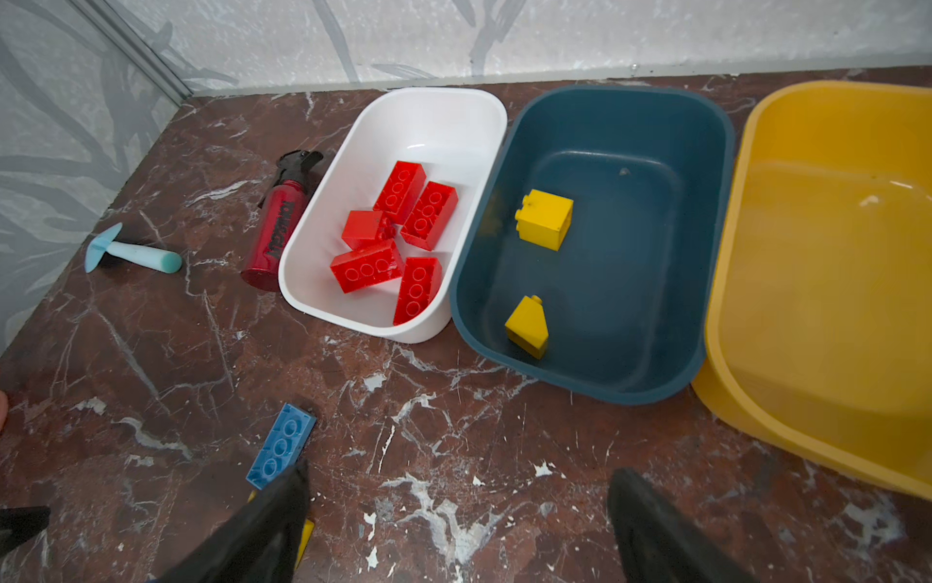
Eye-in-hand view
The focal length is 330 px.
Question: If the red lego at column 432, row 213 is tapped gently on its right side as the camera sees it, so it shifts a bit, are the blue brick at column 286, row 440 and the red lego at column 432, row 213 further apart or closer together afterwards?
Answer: Closer together

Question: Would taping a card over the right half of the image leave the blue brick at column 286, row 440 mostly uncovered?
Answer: Yes

